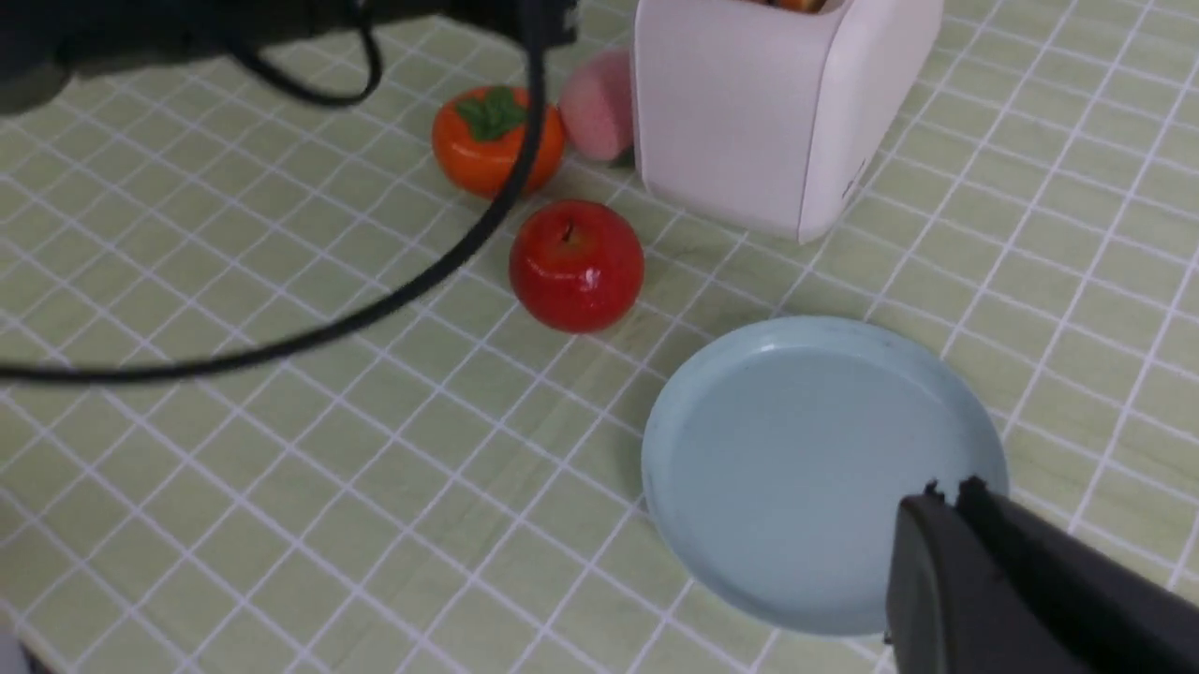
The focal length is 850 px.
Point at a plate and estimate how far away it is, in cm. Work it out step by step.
Pixel: (813, 415)
Endpoints: (705, 585), (918, 345)
Span in the image = √((918 − 705)² + (585 − 345)²) = 321 px
True span ≈ 18.2 cm
Depth = focal length × true span ÷ span in the image = 850 × 18.2 ÷ 321 = 48.2 cm
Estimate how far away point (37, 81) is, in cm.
24.7
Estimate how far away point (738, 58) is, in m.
0.437
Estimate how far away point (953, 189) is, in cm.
56.6
